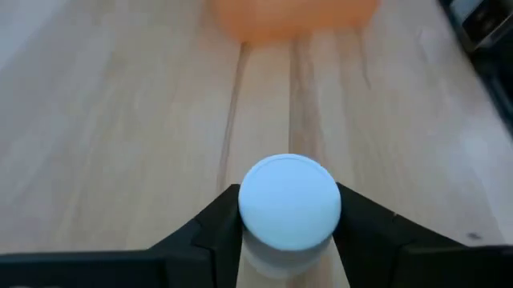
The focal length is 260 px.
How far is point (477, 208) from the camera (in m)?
0.176
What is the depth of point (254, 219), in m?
0.085
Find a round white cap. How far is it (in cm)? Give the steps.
Location: (289, 194)
Opposite edges: (239, 202), (340, 202)
Apparent size = 340 - 239 = 101 px
Actual size ≈ 3.4 cm
Distance from the camera = focal length * actual size / apparent size = 260 * 3.4 / 101 = 8.8 cm
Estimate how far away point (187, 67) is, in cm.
21.8
